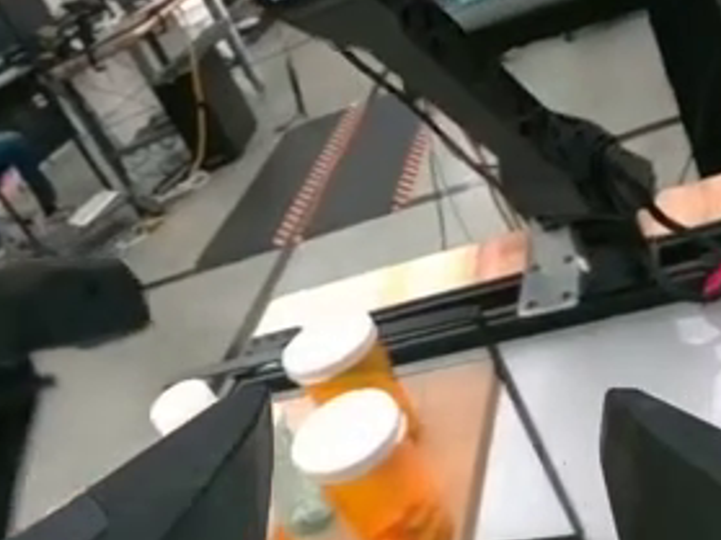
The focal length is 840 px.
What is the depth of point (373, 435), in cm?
31.8
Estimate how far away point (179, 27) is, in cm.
447.9
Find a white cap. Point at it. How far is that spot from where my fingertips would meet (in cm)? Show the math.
Where the fingertips would meet: at (442, 423), depth ≈ 11.0 cm
White cap: at (347, 437), depth ≈ 32.3 cm
Ahead = object depth - fingertip depth = 32.3 - 11.0 = 21.3 cm
Right of the fingertips ≈ -1.7 cm
Down from the fingertips ≈ 4.3 cm
Distance = sqrt(ahead^2 + right^2 + down^2) = sqrt(21.3^2 + (-1.7)^2 + 4.3^2) = 21.8 cm
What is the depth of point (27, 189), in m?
4.197
